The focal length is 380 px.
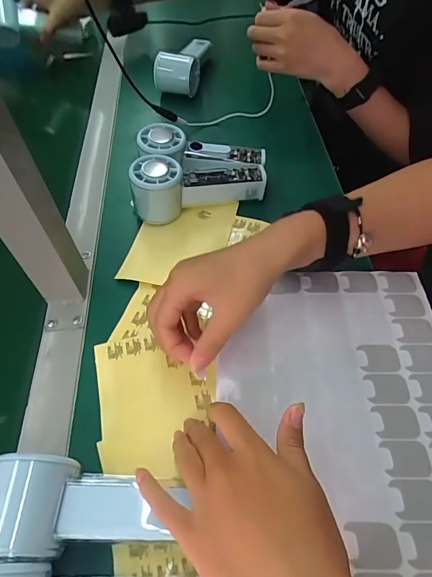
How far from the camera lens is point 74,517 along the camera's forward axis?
252mm

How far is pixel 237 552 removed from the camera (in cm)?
19.2

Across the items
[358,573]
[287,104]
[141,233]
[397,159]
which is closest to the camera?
[358,573]

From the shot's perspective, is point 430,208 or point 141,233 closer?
point 430,208

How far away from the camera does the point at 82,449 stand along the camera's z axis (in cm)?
31.2

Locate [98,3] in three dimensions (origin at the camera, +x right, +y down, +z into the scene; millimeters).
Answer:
(-201, -487, 654)

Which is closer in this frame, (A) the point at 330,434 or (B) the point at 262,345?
(A) the point at 330,434

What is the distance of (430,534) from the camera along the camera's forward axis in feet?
0.83

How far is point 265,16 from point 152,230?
30.3 cm

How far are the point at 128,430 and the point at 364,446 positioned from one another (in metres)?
0.19

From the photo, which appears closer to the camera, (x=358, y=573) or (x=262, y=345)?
(x=358, y=573)

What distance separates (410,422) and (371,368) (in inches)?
1.93

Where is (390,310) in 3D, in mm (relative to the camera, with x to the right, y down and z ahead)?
(162, 20, 356)

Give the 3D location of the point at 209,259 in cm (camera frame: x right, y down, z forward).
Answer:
(-0.5, -2.3, 30.0)

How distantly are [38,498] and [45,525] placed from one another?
0.02 m

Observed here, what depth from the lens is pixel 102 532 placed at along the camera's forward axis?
25.0 centimetres

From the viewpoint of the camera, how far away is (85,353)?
1.186 feet

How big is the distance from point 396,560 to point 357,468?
2.19 inches

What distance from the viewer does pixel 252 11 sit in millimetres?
673

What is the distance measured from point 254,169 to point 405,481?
13.42 inches

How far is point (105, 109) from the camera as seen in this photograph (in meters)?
0.76

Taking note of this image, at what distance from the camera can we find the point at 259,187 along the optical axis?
0.45 m

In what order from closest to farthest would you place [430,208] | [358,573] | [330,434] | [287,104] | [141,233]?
1. [358,573]
2. [330,434]
3. [430,208]
4. [141,233]
5. [287,104]
